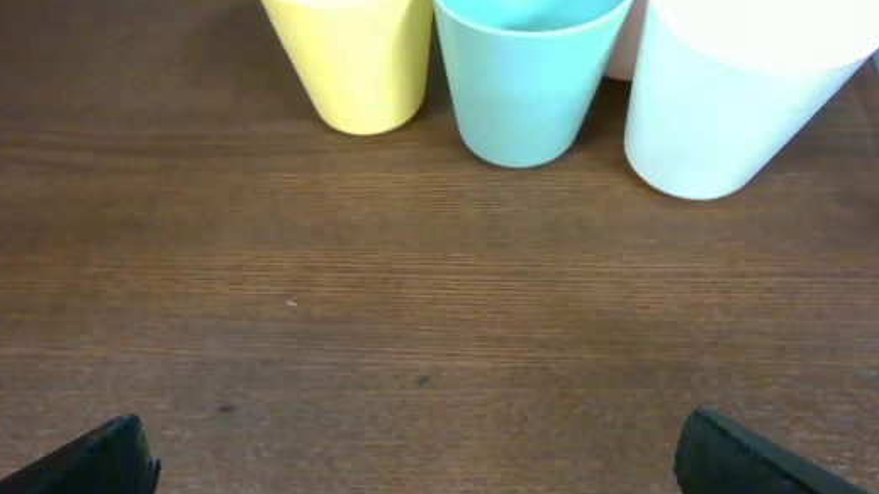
1. Left or right: which way does the white cup at (771, 14) travel to reach the yellow cup at (338, 33) in this shot?
left
2. Picture the gripper moving 10 cm forward the way it points: would its fingertips end up past the white cup at (771, 14)? Answer yes or no.
No.
3. In the image, which vertical direction moves the gripper away from the yellow cup at (338, 33)?
down
